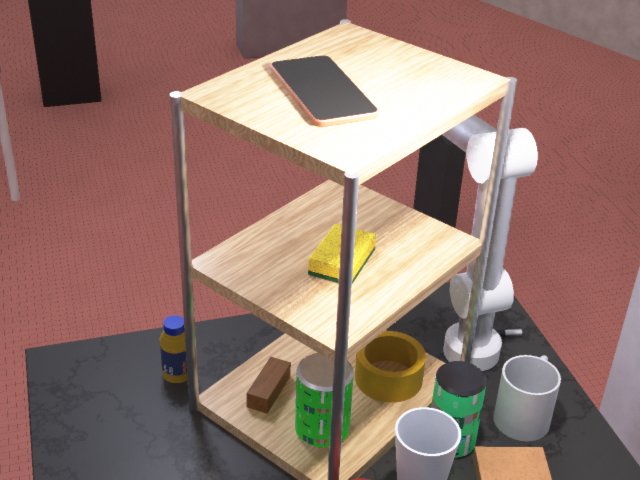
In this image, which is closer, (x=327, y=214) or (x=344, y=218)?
(x=344, y=218)

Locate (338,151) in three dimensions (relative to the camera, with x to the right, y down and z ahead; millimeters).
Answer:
(19, -90, 969)

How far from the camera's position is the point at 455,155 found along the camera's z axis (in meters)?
2.612

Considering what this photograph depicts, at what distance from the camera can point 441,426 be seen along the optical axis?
119.9 cm

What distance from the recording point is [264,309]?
3.696ft

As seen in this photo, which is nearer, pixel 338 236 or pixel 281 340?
pixel 338 236

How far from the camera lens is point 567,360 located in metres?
2.494

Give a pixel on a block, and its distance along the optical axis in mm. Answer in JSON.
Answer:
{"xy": [268, 385], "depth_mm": 1317}

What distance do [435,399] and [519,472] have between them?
142 mm

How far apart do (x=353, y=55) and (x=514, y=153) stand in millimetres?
248

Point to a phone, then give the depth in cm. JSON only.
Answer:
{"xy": [323, 91], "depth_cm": 106.2}

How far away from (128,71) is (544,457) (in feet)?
9.725

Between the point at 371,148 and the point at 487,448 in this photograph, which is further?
the point at 487,448

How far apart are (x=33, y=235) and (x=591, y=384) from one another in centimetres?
166.9

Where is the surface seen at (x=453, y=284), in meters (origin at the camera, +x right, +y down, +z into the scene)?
(0.195, 0.065, 1.387)

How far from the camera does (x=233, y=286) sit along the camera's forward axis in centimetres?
116.1

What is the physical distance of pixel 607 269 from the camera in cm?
283.5

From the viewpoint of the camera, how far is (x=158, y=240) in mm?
2879

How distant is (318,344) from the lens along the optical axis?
1086 millimetres
